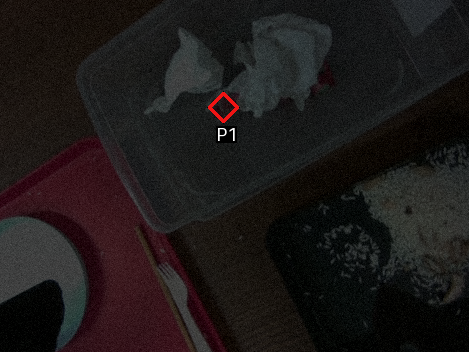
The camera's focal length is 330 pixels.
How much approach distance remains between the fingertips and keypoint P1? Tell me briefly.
Something like 0.285 m.
